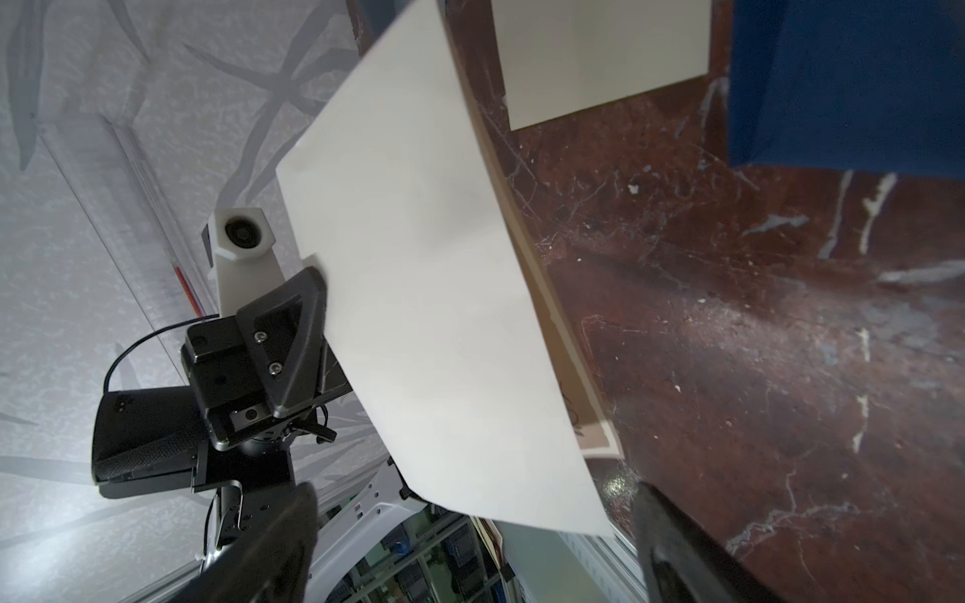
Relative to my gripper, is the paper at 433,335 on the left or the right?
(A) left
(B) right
A
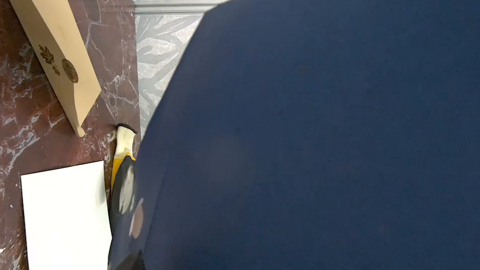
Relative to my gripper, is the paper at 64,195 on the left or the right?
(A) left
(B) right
A
